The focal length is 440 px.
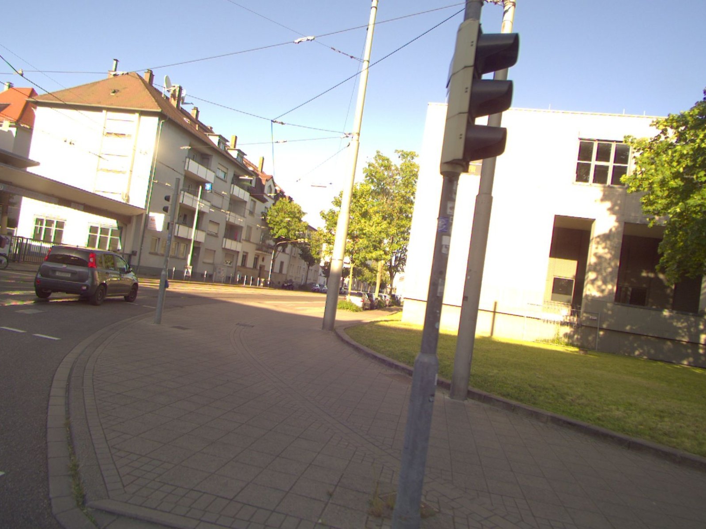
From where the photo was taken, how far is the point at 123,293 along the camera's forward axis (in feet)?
44.0

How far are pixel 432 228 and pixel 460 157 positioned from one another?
21.4 metres

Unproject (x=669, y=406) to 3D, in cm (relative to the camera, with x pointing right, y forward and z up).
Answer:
(588, 816, -254)

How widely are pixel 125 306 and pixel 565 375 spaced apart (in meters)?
12.2

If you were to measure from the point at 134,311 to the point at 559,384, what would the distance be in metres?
10.9

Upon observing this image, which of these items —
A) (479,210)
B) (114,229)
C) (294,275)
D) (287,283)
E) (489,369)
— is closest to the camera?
(479,210)

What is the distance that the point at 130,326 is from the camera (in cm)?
947

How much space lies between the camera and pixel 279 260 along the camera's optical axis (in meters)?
64.2

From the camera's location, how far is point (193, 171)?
39342 millimetres

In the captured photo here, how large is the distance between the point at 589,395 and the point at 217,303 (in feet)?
49.5

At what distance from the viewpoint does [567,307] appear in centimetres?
2607

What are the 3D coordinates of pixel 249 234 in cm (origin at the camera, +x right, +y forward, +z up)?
(-1281, 5342, 359)

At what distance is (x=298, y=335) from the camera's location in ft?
41.1

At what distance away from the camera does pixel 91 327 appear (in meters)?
8.51

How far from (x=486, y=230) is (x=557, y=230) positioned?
21988 millimetres

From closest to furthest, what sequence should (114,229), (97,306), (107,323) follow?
(107,323) < (97,306) < (114,229)

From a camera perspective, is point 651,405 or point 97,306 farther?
point 97,306

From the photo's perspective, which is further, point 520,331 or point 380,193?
point 380,193

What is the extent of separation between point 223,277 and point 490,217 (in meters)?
38.2

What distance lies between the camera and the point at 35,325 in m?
7.90

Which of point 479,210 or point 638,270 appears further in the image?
point 638,270

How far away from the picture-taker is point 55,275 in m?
11.0

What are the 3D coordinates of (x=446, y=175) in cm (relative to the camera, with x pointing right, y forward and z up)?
(58, 273, 53)
